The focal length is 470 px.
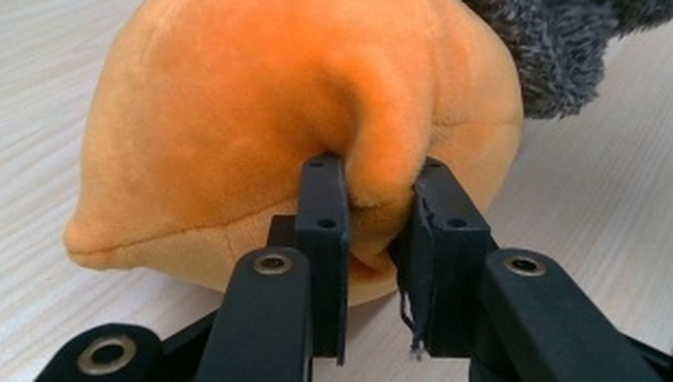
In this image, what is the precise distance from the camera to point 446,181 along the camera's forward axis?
94 millimetres

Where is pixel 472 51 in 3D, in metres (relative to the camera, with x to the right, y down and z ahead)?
(0.036, -0.037, 0.124)

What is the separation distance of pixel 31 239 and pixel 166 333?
7.3 centimetres

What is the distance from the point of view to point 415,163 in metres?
0.092

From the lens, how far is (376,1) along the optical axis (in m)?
0.108

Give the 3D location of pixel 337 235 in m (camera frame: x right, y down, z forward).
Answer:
(0.000, 0.007, 0.075)

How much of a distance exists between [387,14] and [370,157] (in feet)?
0.118

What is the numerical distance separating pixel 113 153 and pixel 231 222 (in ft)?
0.097

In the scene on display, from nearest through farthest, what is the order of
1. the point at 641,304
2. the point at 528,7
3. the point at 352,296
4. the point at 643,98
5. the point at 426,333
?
the point at 426,333, the point at 352,296, the point at 528,7, the point at 641,304, the point at 643,98

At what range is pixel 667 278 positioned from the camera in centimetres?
19.4

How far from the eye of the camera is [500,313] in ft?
0.218

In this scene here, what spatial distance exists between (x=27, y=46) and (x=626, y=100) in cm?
36.2

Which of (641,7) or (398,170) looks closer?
(398,170)

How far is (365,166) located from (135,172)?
50mm

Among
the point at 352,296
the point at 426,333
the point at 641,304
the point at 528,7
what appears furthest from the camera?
the point at 641,304

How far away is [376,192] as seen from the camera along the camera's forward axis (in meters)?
0.091

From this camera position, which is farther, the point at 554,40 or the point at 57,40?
the point at 57,40

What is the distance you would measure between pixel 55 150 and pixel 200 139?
156 mm

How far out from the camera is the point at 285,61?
9.2 centimetres

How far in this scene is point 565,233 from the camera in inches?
8.13

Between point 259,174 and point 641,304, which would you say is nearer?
point 259,174

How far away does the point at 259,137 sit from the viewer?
99mm

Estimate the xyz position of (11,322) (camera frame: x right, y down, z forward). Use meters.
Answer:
(-0.114, 0.046, 0.164)
